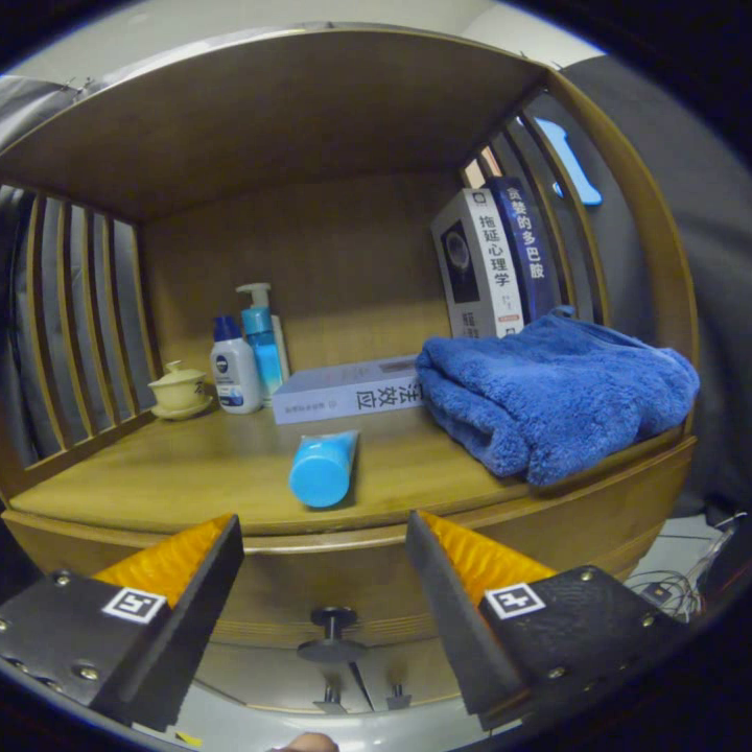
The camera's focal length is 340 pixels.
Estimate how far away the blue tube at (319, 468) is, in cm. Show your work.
True size ≈ 3.2 cm
Edge pixels: (291, 467), (355, 471)
Size in pixels = √((355 - 291)² + (471 - 467)²) = 64 px
Depth = focal length · true size / size in pixels = 340 · 3.2 / 64 = 17.0 cm
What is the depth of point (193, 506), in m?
0.191
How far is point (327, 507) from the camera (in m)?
0.174
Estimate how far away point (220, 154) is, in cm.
30.7
